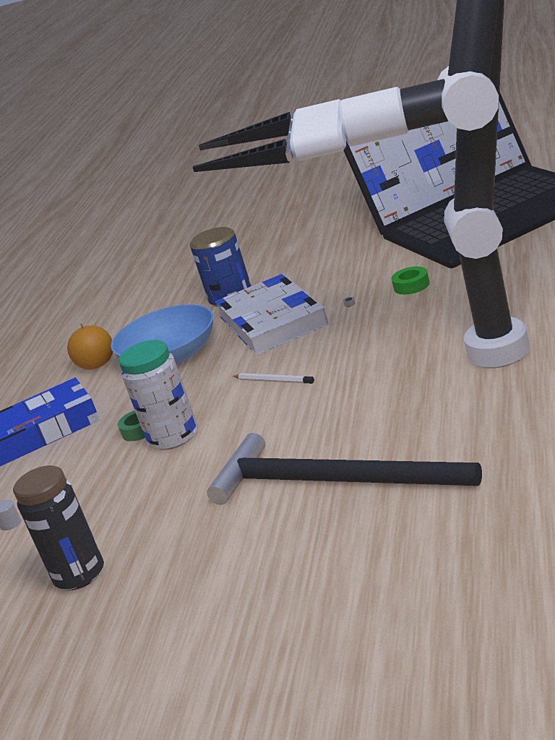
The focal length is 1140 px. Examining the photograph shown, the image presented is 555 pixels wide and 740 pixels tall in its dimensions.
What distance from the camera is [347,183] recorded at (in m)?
2.181

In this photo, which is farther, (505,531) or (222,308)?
(222,308)

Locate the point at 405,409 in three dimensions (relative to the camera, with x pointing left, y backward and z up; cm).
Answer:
(-15.8, -141.1, -4.9)

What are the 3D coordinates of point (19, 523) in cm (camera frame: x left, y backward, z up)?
(32.1, -142.2, -19.1)

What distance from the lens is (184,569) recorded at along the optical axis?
1.246 m

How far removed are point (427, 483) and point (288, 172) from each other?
1.209 meters

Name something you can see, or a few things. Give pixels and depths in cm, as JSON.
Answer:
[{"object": "hammer", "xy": [334, 470], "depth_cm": 129.8}, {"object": "cylinder", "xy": [9, 515], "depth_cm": 140.8}]

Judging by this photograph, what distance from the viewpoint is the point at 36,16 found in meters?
5.270

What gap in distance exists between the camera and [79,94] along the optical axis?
11.617 ft

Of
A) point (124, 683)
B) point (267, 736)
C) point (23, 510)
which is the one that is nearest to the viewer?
point (267, 736)

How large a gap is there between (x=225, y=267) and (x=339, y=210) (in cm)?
35.6

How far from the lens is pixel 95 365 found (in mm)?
1735

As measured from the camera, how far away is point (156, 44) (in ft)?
12.819

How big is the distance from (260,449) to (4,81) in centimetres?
305.5

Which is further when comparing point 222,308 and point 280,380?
point 222,308

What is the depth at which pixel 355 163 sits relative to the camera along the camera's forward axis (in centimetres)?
188.2

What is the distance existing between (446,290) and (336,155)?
76.5 centimetres

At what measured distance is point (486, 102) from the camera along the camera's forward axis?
1.244 m
